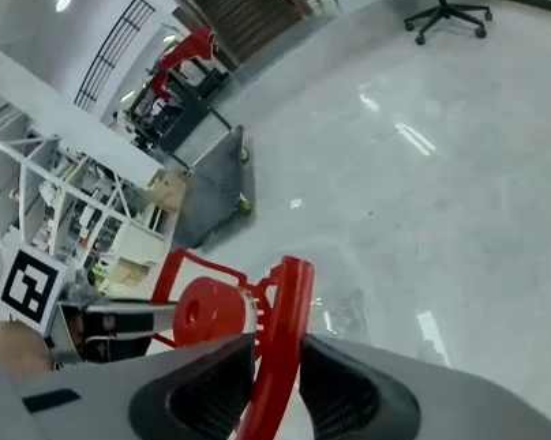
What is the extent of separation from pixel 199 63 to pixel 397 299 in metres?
3.29

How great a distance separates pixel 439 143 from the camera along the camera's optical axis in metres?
0.59

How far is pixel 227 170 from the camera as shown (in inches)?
46.22

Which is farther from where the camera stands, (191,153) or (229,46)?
(229,46)

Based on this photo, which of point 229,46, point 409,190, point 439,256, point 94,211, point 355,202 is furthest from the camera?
point 229,46

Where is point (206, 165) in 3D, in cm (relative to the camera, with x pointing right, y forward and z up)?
(-49.8, 144.9, 39.8)

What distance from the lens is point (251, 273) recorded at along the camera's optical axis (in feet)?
2.86

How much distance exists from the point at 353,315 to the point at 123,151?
2.27 m

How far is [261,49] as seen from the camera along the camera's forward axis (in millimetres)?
2594

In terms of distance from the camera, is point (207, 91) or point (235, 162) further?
point (207, 91)

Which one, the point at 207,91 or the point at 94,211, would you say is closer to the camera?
the point at 94,211

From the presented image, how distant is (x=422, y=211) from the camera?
53.7 cm

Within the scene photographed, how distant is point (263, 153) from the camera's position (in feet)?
4.48

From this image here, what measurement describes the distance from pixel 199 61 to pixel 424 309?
334.4cm

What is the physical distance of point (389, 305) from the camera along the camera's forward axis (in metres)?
0.48

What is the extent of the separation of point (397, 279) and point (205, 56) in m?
2.69

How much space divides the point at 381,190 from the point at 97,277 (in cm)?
356.3

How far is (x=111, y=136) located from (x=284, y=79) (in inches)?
65.58

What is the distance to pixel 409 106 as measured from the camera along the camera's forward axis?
2.487ft

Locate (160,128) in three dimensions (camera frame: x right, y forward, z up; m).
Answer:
(-2.178, 3.521, 1.759)

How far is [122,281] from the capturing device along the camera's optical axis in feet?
5.78

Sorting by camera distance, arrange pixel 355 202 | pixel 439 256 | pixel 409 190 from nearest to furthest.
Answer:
1. pixel 439 256
2. pixel 409 190
3. pixel 355 202

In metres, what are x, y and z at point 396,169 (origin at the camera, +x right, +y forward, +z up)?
(0.424, 0.663, 0.184)
